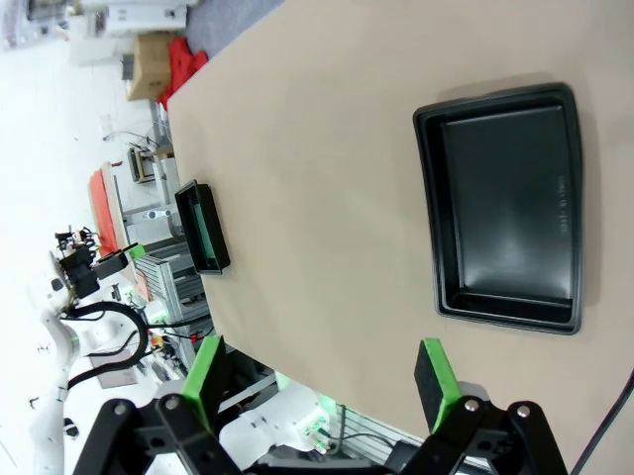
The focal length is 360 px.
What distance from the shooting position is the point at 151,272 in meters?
1.774

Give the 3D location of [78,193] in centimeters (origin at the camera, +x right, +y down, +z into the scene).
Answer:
(-211.4, -47.6, 262.5)

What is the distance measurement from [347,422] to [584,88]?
0.795m

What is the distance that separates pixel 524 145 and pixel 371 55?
0.179 metres

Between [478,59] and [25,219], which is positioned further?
[25,219]

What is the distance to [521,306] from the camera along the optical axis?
0.273 m

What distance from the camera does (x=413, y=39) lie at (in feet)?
0.935

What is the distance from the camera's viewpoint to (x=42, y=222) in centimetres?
240.2

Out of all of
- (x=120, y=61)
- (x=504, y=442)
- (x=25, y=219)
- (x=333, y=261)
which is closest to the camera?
(x=504, y=442)

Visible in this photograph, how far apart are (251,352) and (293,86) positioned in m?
0.543

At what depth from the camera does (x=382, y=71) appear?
0.322 m

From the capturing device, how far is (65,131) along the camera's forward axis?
247.5 cm

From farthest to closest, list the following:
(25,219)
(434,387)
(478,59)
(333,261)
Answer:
(25,219)
(333,261)
(478,59)
(434,387)

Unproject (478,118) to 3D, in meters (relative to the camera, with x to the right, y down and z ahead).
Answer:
(0.137, -0.109, 0.265)

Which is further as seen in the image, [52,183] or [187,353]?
[52,183]

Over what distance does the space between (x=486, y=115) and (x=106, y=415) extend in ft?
1.021

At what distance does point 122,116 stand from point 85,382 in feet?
7.953

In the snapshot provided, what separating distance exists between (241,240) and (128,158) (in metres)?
2.786

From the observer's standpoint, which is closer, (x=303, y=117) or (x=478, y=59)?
(x=478, y=59)

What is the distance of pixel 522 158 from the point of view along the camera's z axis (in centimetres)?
24.8

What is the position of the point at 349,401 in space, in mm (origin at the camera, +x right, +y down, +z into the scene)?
(50, 242, 518)

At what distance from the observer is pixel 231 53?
49.8 cm

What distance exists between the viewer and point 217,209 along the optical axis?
0.662 metres
